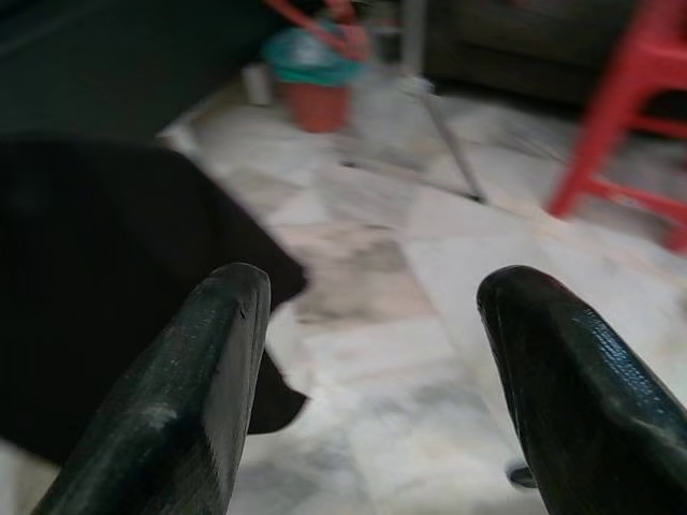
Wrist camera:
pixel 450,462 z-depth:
0.806 meters
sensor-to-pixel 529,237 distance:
1.070 meters
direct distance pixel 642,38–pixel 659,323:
0.578 meters
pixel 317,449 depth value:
0.820 meters
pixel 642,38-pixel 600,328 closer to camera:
Pixel 600,328
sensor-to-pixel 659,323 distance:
0.901 meters
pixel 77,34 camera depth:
0.860 meters
